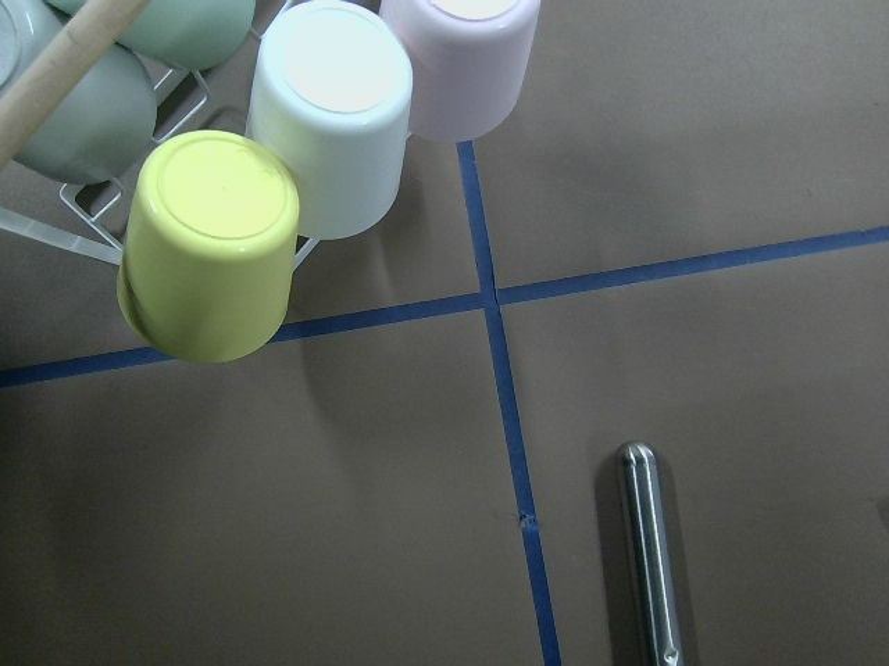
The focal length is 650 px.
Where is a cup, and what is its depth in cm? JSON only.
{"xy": [204, 274], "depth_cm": 23.5}
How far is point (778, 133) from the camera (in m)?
0.396
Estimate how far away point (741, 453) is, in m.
0.387
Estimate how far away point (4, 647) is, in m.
0.369
